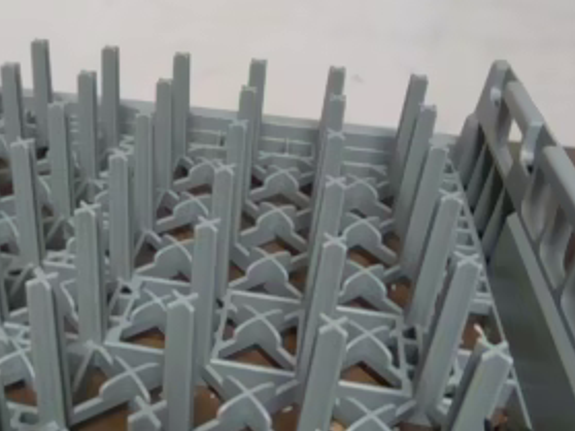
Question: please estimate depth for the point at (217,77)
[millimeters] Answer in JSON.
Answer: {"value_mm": 599}

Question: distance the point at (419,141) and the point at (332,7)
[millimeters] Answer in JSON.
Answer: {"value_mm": 173}

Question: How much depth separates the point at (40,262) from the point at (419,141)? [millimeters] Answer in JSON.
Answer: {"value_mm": 87}

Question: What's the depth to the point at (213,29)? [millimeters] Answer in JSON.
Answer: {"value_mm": 579}

